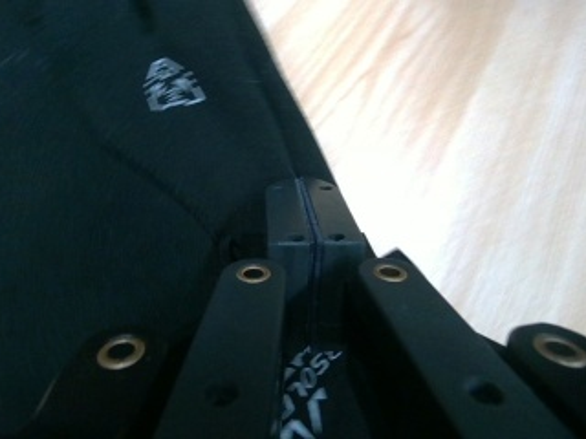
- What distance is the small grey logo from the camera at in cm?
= 11.0
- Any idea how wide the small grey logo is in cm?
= 1.5
